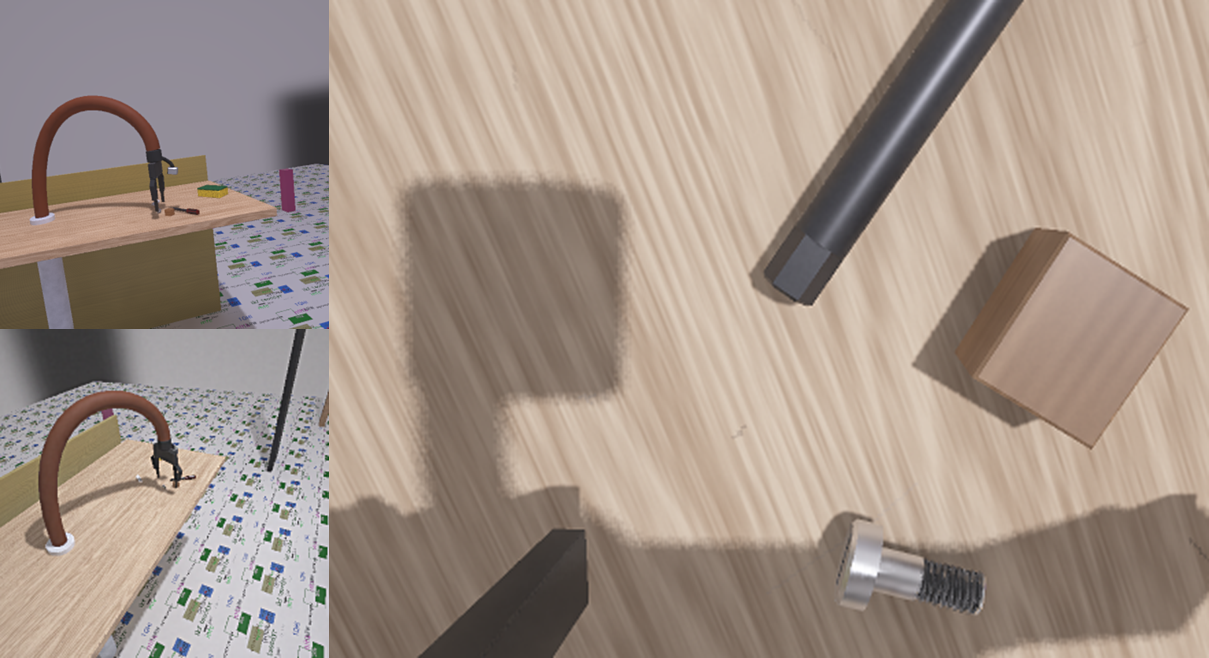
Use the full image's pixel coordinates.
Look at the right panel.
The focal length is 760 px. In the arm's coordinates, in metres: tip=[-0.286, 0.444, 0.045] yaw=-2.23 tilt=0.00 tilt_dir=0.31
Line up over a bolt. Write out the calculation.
Bolt: pixel (901, 575)
Where the gripper would land: (929, 501)
Offset right in the image ~ -0.006 m
Offset up in the image ~ -0.008 m
Image right, in the arm's axes = (cos(yaw), sin(yaw)) = (cos(-2.23), sin(-2.23)) = (-0.612, -0.790)
Image up, in the arm's axes = (-sin(yaw), cos(yaw)) = (0.790, -0.612)
Move = offset right * image right + offset up * image up = -0.006 * (-0.612, -0.790) + (-0.008) * (0.790, -0.612) = (-0.003, 0.010) m
Target = tip + move = (-0.286, 0.444) + (-0.003, 0.010) = (-0.289, 0.454) m
Distance to move = sqrt((-0.003)**2 + 0.010**2) = 0.010 m
Lined up before moving (within 0.02 m)? 0.010 < 0.02, so yes
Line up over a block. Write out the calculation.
Block: pixel (1069, 333)
Where the gripper would land: (929, 501)
Offset right in the image ~ 0.017 m
Offset up in the image ~ 0.036 m
Image right, in the arm's axes = (cos(yaw), sin(yaw)) = (cos(-2.23), sin(-2.23)) = (-0.612, -0.790)
Image up, in the arm's axes = (-sin(yaw), cos(yaw)) = (0.790, -0.612)
Move = offset right * image right + offset up * image up = 0.017 * (-0.612, -0.790) + 0.036 * (0.790, -0.612) = (0.018, -0.035) m
Target = tip + move = (-0.286, 0.444) + (0.018, -0.035) = (-0.268, 0.409) m
Distance to move = sqrt(0.018**2 + (-0.035)**2) = 0.039 m
Lined up before moving (within 0.02 m)? 0.039 >= 0.02, so no
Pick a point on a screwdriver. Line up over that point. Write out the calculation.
Screwdriver: pixel (948, 55)
Where the gripper would land: (929, 501)
Offset right in the image ~ -0.001 m
Offset up in the image ~ 0.078 m
Image right, in the arm's axes = (cos(yaw), sin(yaw)) = (cos(-2.23), sin(-2.23)) = (-0.612, -0.790)
Image up, in the arm's axes = (-sin(yaw), cos(yaw)) = (0.790, -0.612)
Move = offset right * image right + offset up * image up = -0.001 * (-0.612, -0.790) + 0.078 * (0.790, -0.612) = (0.062, -0.047) m
Target = tip + move = (-0.286, 0.444) + (0.062, -0.047) = (-0.224, 0.397) m
Distance to move = sqrt(0.062**2 + (-0.047)**2) = 0.078 m
Lined up before moving (within 0.02 m)? 0.078 >= 0.02, so no
